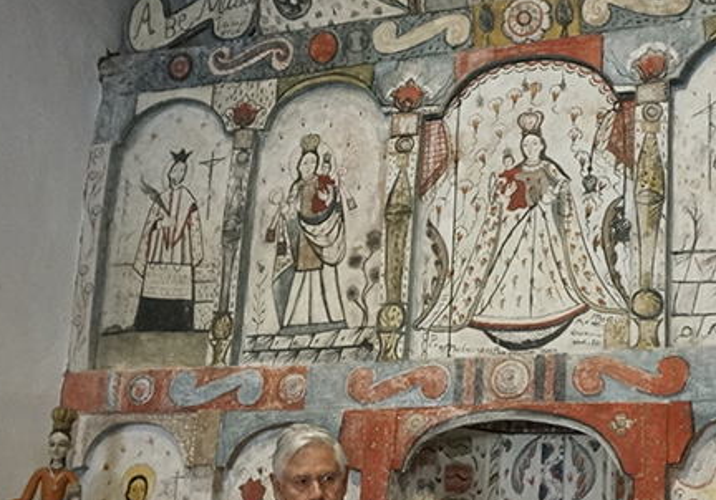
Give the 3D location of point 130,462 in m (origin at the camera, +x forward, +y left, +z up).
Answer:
(6.67, 1.20, -1.13)

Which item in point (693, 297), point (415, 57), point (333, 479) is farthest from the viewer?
point (415, 57)

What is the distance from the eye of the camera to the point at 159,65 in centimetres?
742

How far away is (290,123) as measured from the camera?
22.9 feet

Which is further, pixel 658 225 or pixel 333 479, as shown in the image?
pixel 658 225

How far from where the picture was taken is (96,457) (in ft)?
22.2

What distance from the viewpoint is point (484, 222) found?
20.6 feet

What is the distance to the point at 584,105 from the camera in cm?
625

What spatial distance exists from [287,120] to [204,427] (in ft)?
5.79

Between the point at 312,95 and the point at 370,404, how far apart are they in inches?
72.9

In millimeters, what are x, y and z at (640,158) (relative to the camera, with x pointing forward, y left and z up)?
(5963, -1381, 453)

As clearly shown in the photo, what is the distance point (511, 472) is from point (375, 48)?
241cm

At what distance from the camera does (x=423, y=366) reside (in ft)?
19.9

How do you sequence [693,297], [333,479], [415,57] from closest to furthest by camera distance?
[333,479] → [693,297] → [415,57]

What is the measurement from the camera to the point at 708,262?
571 cm

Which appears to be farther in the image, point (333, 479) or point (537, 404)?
point (537, 404)

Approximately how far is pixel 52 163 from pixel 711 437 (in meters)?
3.95

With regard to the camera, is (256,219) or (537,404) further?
(256,219)

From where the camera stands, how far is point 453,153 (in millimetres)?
6488

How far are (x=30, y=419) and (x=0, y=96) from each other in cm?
172

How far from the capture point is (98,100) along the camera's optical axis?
7551 millimetres

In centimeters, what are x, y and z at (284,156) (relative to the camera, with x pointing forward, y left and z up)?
(692, 39, 51)

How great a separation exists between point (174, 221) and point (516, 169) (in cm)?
199
